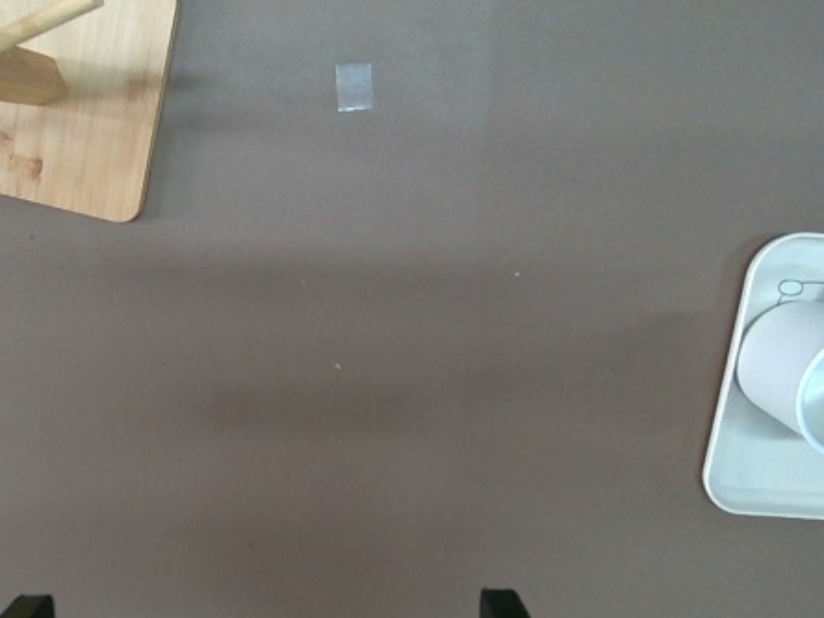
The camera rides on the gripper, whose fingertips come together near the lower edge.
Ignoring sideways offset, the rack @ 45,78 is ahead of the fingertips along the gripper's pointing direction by 304 millimetres.
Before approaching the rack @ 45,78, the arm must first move 162 millimetres left and 198 millimetres up.
